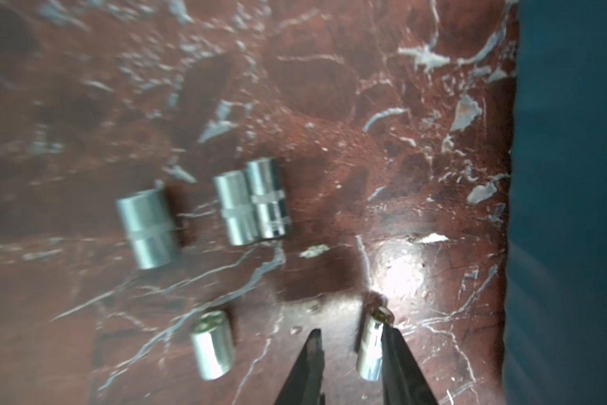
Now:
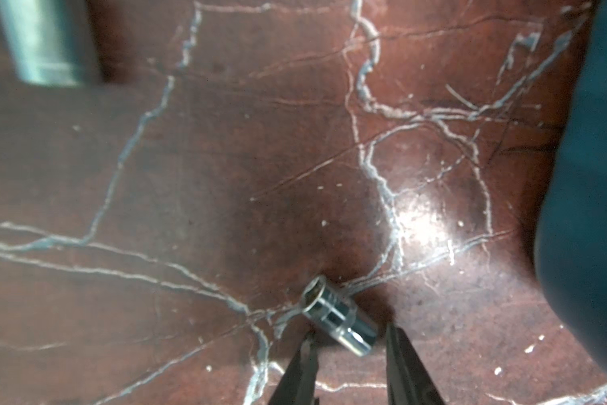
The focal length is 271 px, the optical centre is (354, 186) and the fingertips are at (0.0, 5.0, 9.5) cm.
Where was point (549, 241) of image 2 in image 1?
[512, 390]
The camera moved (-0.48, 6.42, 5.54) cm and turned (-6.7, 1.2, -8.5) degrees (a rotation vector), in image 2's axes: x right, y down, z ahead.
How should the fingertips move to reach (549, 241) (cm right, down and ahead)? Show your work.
Same point in image 1: (512, 390)
Lens distortion: small, but non-square pixels can throw off triangulation
Estimated depth ≈ 7.6 cm
Right of the camera = (x - centre x) · depth / focal length = (549 - 354) · 7.6 / 271 = 5.5 cm
Down from the camera = (y - centre y) · depth / focal length = (241 - 186) · 7.6 / 271 = 1.5 cm
From the fingertips = (right, down, depth) - fingertips = (5.5, 1.5, 7.6) - (0.0, 5.0, 9.5) = (5.5, -3.5, -1.9) cm
Is that point where the fingertips would close? no
